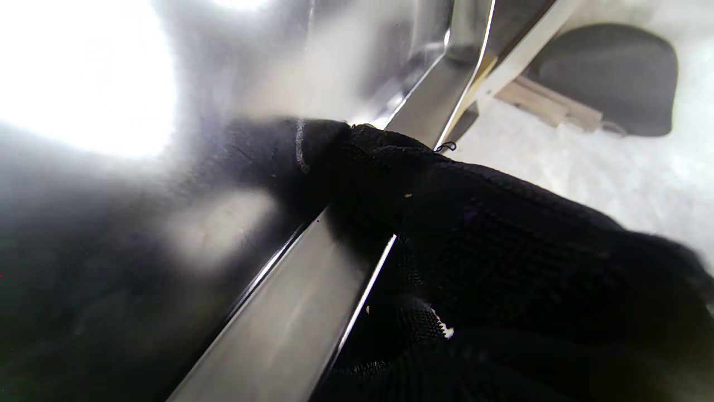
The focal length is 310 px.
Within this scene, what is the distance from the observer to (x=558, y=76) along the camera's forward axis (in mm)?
748

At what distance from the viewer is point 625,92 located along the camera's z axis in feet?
2.340

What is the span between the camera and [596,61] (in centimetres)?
73.6

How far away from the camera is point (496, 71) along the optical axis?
2.467 ft

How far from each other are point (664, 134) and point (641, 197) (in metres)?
0.223

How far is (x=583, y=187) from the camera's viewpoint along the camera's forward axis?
1.862 ft

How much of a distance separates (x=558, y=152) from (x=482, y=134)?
0.508 feet

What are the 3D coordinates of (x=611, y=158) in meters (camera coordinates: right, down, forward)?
(0.536, -0.091, 0.612)

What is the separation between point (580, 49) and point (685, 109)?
0.264 metres

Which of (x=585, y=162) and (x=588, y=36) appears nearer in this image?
(x=585, y=162)

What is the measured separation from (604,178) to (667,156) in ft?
0.604

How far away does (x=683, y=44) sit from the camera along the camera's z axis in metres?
0.690

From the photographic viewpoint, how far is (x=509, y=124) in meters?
0.645

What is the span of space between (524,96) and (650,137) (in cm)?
27.6

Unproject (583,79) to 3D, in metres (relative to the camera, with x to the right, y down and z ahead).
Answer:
(0.578, -0.302, 0.737)

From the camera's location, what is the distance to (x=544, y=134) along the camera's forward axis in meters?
0.638

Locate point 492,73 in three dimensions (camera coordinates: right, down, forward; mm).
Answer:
(358, -317, 747)

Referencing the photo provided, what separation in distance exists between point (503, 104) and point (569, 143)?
15.6 centimetres

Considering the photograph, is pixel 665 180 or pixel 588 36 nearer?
pixel 665 180

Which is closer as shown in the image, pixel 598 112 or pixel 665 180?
pixel 665 180

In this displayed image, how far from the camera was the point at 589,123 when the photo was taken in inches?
26.24
